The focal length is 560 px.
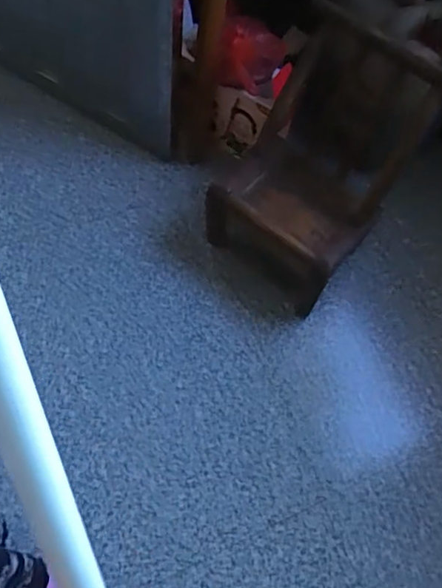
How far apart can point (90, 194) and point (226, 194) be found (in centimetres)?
37.9

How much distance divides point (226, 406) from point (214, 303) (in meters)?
0.251

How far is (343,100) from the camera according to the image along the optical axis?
127.7 centimetres

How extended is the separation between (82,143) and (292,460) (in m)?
0.961

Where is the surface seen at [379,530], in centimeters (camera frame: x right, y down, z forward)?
(31.8, 47.5, 112.5)

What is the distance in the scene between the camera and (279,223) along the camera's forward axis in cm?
120.5

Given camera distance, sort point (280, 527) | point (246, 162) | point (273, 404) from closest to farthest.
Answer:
point (280, 527) → point (273, 404) → point (246, 162)

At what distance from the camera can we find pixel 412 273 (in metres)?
1.435

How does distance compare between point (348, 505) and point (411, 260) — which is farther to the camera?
point (411, 260)

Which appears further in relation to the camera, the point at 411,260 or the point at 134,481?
the point at 411,260

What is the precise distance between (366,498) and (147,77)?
1.136 m

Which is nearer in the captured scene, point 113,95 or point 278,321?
point 278,321

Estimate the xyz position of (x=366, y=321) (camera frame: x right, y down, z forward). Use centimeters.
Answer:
(35.3, 6.6, 135.7)

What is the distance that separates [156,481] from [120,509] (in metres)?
0.084

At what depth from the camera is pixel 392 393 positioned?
49.86 inches

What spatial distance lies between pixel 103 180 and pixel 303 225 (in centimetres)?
54.8

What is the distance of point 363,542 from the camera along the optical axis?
43.81 inches

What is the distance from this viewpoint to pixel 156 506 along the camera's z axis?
3.584ft

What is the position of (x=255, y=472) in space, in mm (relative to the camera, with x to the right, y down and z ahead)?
(71, 365, 1144)

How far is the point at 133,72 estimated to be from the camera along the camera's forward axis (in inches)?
56.86

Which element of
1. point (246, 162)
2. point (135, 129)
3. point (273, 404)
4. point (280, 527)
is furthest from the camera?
point (135, 129)

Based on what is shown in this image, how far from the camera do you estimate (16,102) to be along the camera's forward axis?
1.455 m

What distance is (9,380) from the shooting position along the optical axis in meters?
0.258
